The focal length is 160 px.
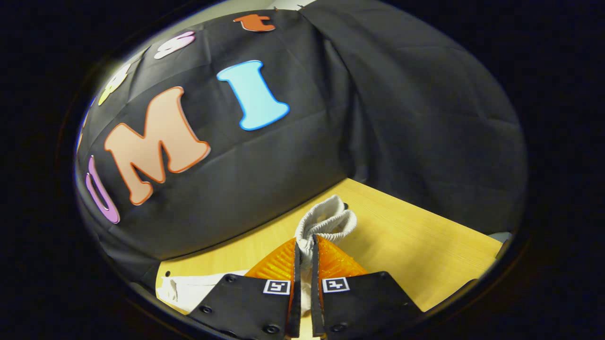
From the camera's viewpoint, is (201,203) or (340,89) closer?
(201,203)

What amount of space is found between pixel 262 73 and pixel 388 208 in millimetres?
638

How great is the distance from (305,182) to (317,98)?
0.349 metres

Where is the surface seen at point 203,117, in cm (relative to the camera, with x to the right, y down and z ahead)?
(-30.0, -19.5, 35.3)

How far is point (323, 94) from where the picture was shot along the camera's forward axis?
0.483 m

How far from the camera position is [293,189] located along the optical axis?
1.730 ft

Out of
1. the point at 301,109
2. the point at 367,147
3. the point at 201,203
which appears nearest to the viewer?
the point at 201,203

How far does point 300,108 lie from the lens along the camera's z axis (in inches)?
18.35

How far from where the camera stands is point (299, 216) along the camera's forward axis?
1.685 ft

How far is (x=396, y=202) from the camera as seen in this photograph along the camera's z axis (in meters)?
0.381

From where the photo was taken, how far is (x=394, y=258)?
228 millimetres

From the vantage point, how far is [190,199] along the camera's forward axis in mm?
378

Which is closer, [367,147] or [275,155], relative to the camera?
[275,155]

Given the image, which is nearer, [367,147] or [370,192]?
[370,192]

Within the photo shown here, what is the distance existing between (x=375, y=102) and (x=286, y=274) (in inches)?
26.50

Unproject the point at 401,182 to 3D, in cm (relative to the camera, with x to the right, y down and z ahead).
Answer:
(47.9, 4.6, 62.4)

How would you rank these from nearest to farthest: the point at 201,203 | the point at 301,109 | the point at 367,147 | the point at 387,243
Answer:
1. the point at 387,243
2. the point at 201,203
3. the point at 301,109
4. the point at 367,147

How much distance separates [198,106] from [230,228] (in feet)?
1.590

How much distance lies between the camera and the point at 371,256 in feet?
0.867

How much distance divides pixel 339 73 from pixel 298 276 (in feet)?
2.319

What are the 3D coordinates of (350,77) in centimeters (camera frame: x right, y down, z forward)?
(20.8, -48.3, 50.5)

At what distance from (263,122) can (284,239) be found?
1.367 feet

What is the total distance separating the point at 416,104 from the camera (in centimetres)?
37.6
